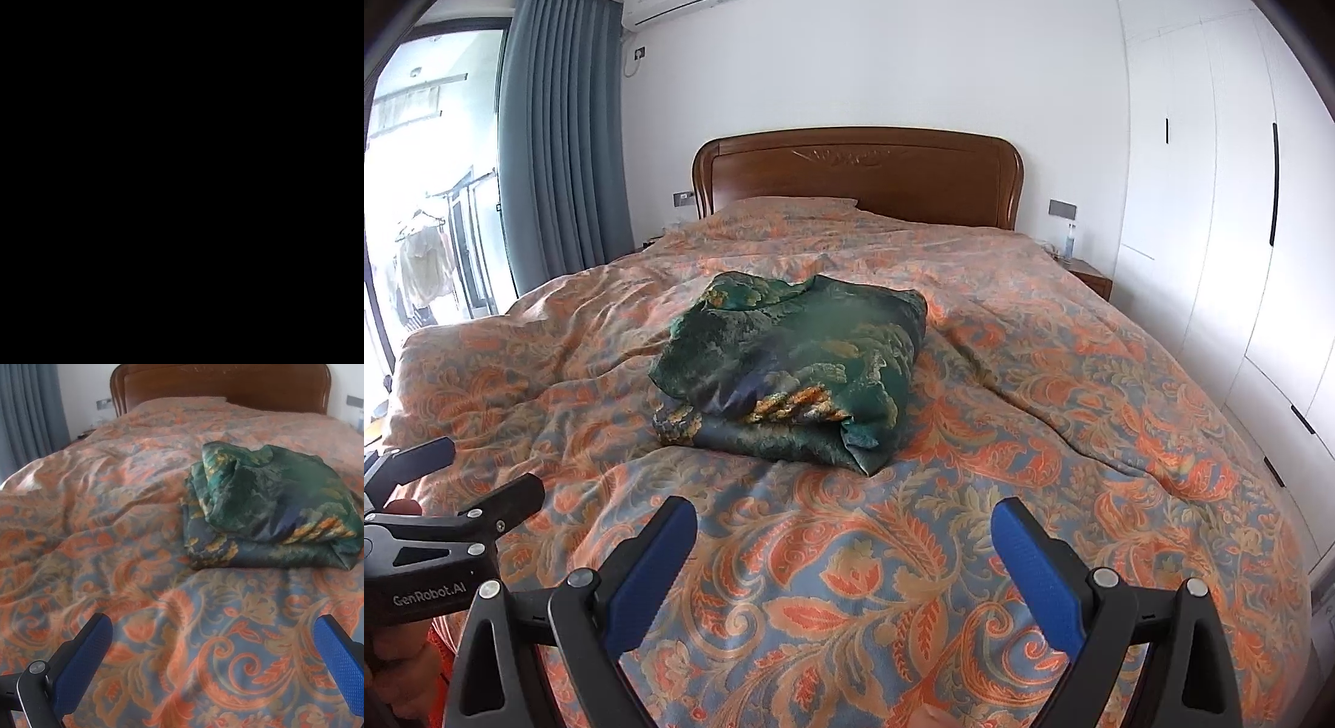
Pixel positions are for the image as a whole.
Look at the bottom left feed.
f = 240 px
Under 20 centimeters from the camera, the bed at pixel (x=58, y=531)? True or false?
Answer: false
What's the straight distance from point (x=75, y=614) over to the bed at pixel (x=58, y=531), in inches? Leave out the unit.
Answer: 9.3
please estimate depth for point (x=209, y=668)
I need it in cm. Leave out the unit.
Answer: 22.3
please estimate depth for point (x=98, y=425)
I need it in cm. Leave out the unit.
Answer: 195.6
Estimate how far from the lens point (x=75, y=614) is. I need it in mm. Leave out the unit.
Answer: 289
